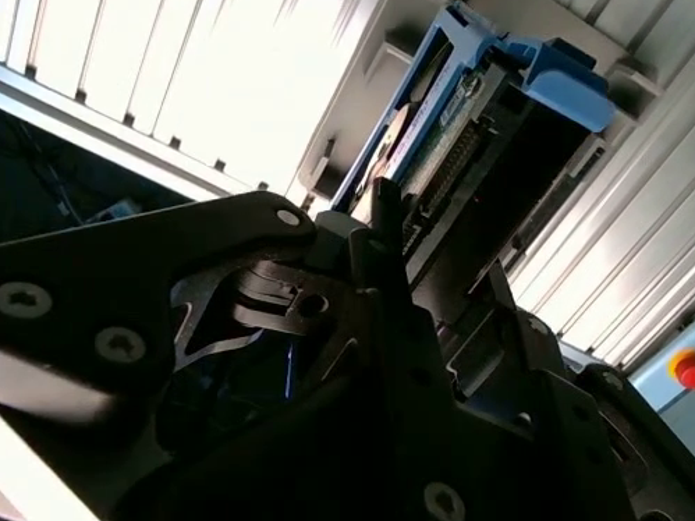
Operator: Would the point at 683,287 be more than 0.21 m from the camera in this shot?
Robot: Yes.
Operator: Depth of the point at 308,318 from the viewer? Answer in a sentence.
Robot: The camera sees the point at 308,318 at a depth of 0.113 m.
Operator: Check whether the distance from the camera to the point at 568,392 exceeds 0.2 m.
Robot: No.
